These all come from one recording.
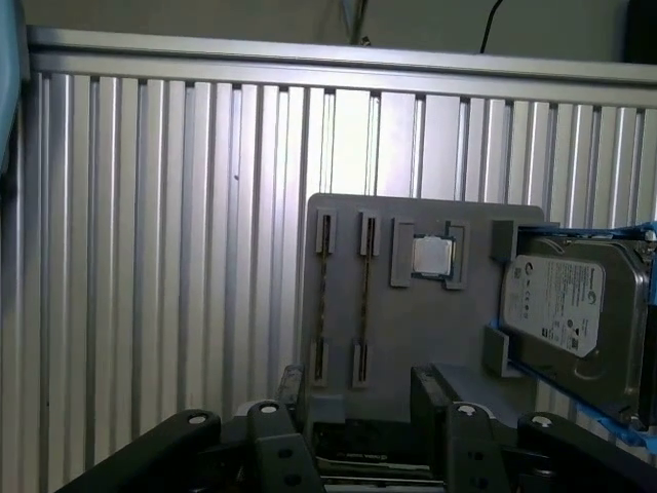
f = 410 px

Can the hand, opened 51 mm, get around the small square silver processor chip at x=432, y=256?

Yes.

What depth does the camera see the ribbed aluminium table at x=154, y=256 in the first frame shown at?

About 348 mm.

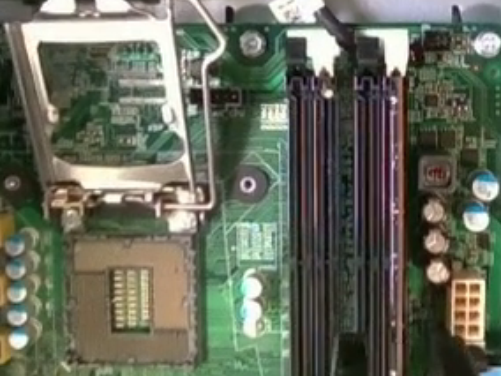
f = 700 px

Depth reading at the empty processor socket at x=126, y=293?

About 219 mm.

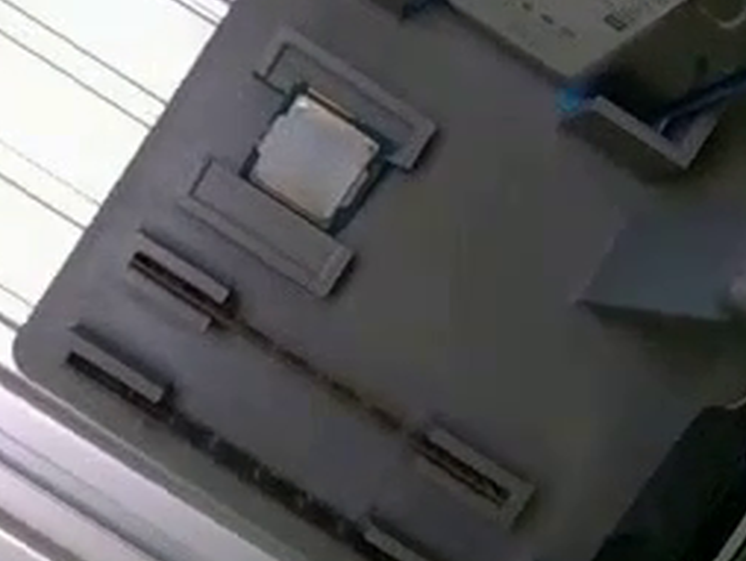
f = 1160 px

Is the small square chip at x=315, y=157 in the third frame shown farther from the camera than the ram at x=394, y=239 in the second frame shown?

Yes.

